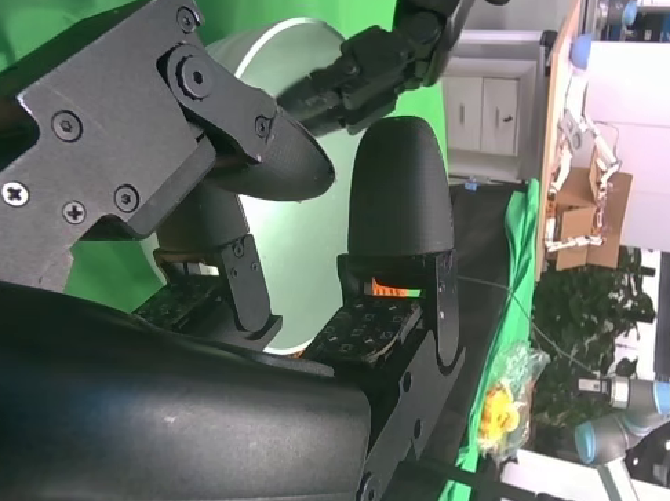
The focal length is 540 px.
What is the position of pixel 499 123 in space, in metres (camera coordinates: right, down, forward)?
(0.706, -0.545, 2.257)

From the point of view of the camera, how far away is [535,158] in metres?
2.256

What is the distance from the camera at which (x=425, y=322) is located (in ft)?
0.485

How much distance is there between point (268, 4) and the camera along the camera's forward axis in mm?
426

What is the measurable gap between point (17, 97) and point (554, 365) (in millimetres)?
1368

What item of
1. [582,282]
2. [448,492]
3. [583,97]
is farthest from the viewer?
[582,282]

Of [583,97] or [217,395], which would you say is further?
[583,97]

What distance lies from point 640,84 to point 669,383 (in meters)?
1.507

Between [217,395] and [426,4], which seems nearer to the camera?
[217,395]

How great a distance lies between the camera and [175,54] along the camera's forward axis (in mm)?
114

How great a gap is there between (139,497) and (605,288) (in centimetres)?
468.4

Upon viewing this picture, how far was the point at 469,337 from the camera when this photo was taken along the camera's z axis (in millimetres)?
1125

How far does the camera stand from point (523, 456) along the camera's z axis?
1900mm

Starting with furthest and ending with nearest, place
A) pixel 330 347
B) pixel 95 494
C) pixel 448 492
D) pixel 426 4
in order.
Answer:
1. pixel 448 492
2. pixel 426 4
3. pixel 330 347
4. pixel 95 494

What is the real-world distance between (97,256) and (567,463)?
1.999 meters

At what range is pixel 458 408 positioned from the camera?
1.009 meters

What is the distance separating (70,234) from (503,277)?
1.199m

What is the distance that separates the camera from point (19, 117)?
9.2 cm

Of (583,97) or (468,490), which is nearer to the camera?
(468,490)

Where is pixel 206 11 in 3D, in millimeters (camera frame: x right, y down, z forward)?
(-85, -158, 367)

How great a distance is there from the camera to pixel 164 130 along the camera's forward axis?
0.369 ft

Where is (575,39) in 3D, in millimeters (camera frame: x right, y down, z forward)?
(959, -845, 2079)

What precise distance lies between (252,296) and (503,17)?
2.461m
